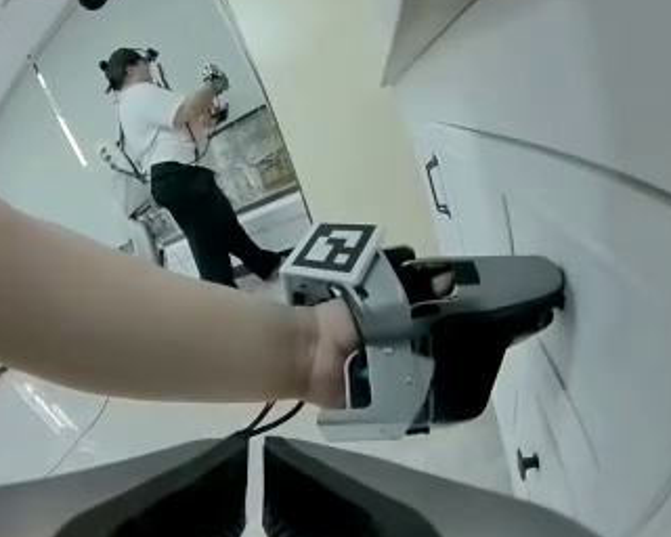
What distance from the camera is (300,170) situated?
1.23m

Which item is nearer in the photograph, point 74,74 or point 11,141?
point 74,74

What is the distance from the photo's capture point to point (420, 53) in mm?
337

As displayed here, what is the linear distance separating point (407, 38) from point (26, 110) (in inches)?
143.92

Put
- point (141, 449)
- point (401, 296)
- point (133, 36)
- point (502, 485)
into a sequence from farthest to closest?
1. point (133, 36)
2. point (141, 449)
3. point (502, 485)
4. point (401, 296)

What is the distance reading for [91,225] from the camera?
98.21 inches

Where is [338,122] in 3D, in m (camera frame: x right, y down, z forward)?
(0.027, -0.540, 1.147)

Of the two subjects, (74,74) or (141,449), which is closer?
(141,449)

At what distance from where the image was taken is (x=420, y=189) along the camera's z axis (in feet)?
3.76

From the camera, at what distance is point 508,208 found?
0.903 ft

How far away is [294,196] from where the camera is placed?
2064 mm

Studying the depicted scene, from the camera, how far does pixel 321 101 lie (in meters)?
1.14

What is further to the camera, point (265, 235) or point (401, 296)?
point (265, 235)

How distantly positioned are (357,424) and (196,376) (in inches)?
4.01

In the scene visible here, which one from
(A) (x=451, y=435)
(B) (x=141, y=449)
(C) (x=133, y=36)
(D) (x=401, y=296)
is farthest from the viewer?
(C) (x=133, y=36)

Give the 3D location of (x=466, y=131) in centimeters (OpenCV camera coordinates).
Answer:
(13.7, -13.7, 31.4)

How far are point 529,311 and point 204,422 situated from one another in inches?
44.81

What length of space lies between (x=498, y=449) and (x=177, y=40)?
2639 mm

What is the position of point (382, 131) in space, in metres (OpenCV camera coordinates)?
(0.181, -0.489, 1.121)

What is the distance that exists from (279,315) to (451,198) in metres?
0.45

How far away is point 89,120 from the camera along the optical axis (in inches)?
78.91

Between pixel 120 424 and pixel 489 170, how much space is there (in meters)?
1.58

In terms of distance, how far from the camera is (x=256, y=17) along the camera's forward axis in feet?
3.54
